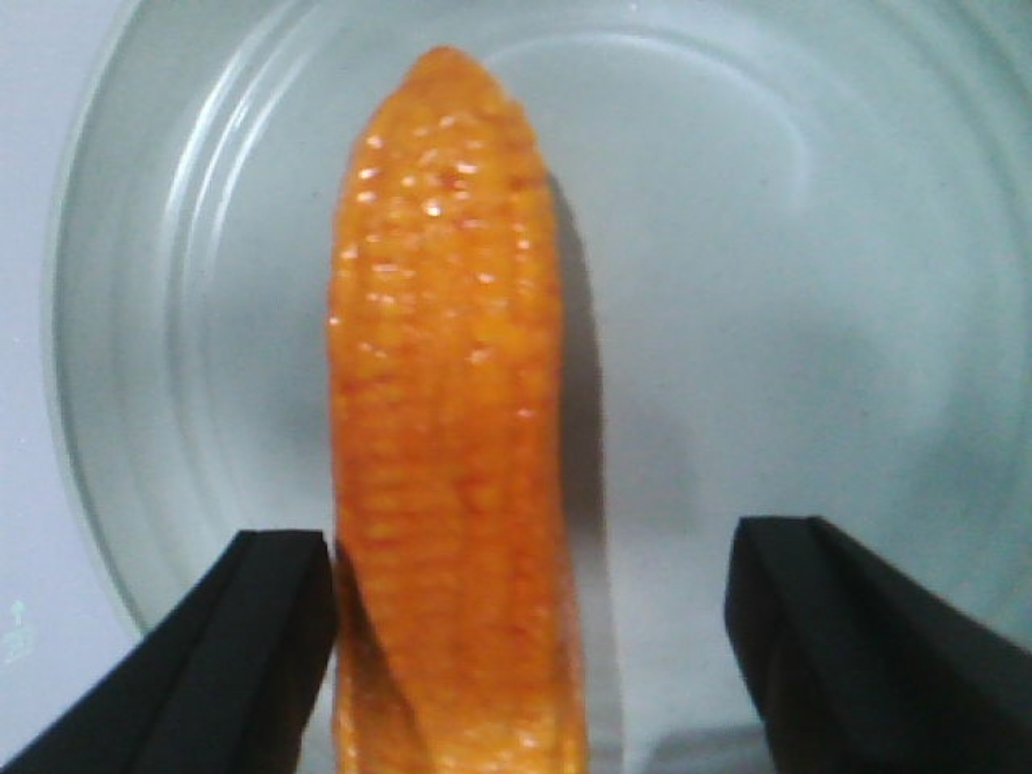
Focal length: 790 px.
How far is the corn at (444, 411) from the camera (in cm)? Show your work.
True size: about 3.5 cm
Opposite edges: (333, 413), (557, 409)
Size in the image = sqrt((557 - 333)^2 + (413 - 409)^2) = 224 px
Distance = focal length * true size / size in the image = 790 * 3.5 / 224 = 12.3 cm
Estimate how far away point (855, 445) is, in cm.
13.6
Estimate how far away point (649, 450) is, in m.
0.15
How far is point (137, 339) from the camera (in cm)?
16.4
